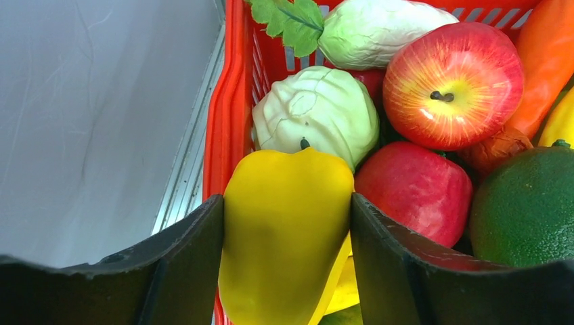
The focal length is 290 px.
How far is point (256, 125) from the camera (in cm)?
19.7
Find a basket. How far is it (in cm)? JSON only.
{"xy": [260, 62], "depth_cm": 24.2}
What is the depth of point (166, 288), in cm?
7.3
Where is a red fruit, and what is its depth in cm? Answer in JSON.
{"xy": [411, 182], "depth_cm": 17.2}
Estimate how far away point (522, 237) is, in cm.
13.9
